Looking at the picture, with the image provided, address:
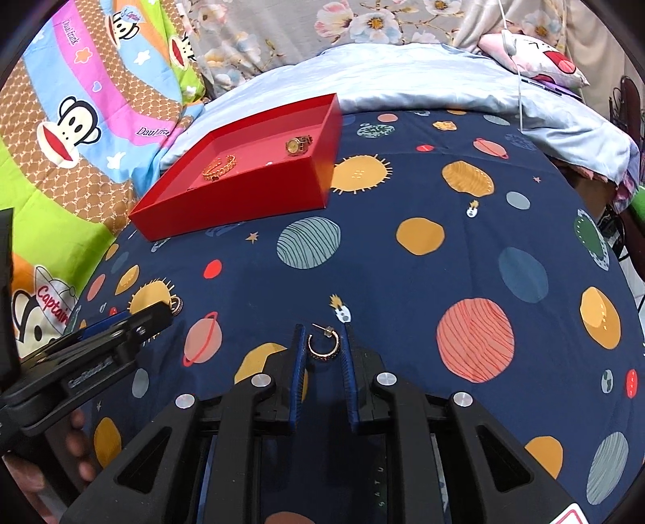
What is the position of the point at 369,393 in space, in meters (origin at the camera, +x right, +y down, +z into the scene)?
(0.015, 0.039, 0.073)

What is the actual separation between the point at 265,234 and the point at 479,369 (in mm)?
180

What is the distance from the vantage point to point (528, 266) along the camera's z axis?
125 mm

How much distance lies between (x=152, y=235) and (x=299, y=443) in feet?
0.925

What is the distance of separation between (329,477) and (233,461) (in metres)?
0.074

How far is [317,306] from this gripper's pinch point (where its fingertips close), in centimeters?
2.6

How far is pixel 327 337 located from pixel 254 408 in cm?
7.5

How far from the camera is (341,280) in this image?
0.157 metres

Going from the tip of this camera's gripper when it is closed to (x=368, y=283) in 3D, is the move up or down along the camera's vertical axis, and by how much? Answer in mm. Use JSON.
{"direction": "up", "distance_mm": 29}

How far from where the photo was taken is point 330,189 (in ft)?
0.724

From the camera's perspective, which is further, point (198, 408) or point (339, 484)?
point (339, 484)

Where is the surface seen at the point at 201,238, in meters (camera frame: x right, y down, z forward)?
(-0.122, -0.033, 0.227)

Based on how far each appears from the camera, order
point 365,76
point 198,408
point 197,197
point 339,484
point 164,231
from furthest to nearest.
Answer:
point 365,76 → point 164,231 → point 197,197 → point 339,484 → point 198,408

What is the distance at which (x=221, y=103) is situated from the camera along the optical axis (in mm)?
700

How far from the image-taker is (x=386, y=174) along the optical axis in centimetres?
21.7

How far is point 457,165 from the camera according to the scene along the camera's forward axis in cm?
20.4

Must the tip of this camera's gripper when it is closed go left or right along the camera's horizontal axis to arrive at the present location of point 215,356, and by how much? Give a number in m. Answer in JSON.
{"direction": "left", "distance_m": 0.072}

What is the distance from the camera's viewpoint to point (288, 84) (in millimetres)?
565

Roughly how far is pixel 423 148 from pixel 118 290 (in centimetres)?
39.2

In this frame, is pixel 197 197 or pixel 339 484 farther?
pixel 197 197

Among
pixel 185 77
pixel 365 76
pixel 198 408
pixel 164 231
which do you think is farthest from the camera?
pixel 185 77

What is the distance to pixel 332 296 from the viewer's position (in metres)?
0.151

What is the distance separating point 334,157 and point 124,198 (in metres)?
0.440

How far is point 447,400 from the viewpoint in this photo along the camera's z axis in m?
0.067

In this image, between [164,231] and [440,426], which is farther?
[164,231]

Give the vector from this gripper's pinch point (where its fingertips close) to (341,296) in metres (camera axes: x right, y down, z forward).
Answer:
(0.009, -0.021, 0.020)

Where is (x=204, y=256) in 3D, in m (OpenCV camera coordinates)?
(-0.110, -0.013, 0.210)
